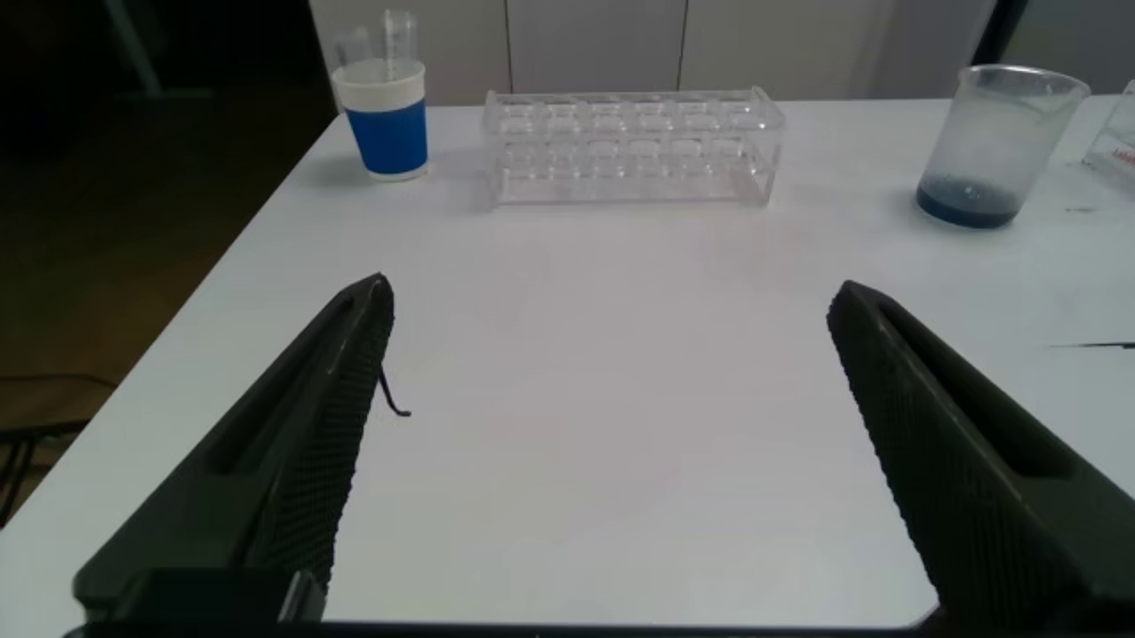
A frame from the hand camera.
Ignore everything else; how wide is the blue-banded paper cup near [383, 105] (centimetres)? 6.3 cm
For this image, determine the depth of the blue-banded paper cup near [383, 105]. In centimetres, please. 47.9 cm
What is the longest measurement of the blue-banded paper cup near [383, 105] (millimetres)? 102 mm
